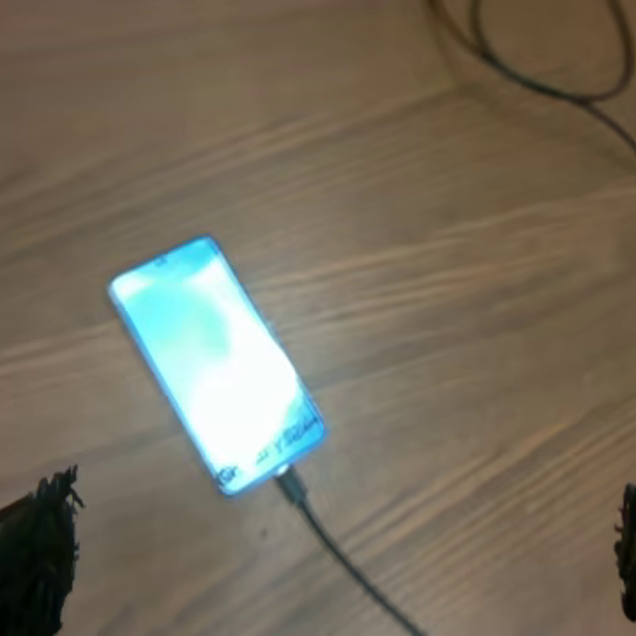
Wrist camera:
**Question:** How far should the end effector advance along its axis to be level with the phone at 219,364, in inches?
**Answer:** 9.6 inches

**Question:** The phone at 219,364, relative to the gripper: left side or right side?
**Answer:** left

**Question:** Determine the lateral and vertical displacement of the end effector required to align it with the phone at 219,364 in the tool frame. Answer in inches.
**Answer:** 3.3 inches left, 4.5 inches down

